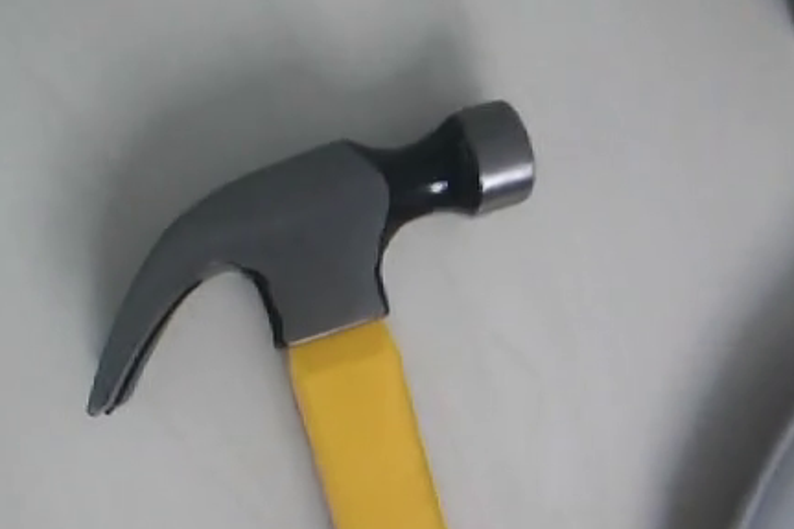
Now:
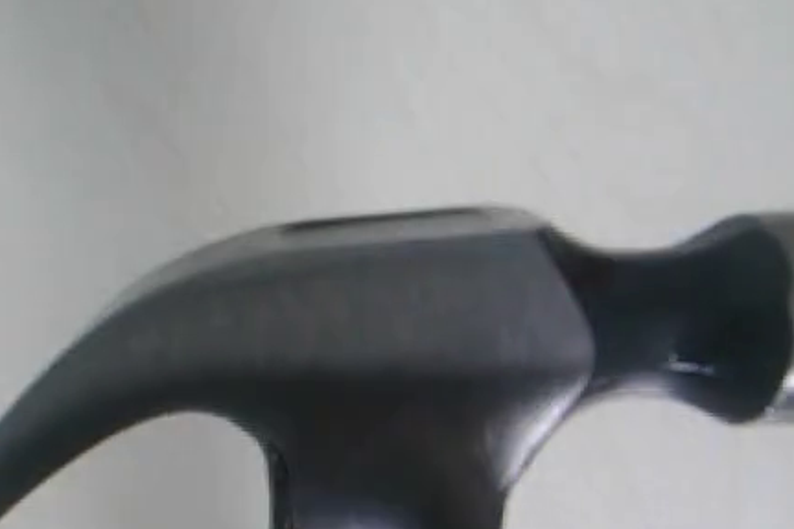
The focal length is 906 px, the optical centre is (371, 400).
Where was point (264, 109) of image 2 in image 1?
[152, 75]
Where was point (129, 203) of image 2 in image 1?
[26, 145]
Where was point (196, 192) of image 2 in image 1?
[87, 140]
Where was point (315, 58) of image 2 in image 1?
[199, 36]
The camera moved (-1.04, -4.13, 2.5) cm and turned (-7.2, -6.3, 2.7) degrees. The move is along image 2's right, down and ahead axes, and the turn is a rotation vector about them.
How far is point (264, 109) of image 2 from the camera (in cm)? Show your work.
In image 1: (152, 75)
Lens distortion: small
Corrected for the turn = (152, 75) rotated by (7.2, 6.3, -2.7) degrees = (228, -43)
Disparity in y = -43 - 109 = -152 px
Pixels from centre = -43 - 400 = -443 px
Depth = (focal length * move down - pixels from centre * move ahead) / disparity = (906 * (-4.13) - (-443) * 2.5) / (-152) = (-3741.78 - (-1107.5)) / (-152) = -2634.28 / (-152) = 17.3 cm
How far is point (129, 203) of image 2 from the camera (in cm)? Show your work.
In image 1: (26, 145)
Lens distortion: small
Corrected for the turn = (26, 145) rotated by (7.2, 6.3, -2.7) degrees = (110, 43)
Disparity in y = 43 - 203 = -160 px
Pixels from centre = 43 - 400 = -357 px
Depth = (focal length * move down - pixels from centre * move ahead) / disparity = (906 * (-4.13) - (-357) * 2.5) / (-160) = (-3741.78 - (-892.5)) / (-160) = -2849.28 / (-160) = 17.8 cm
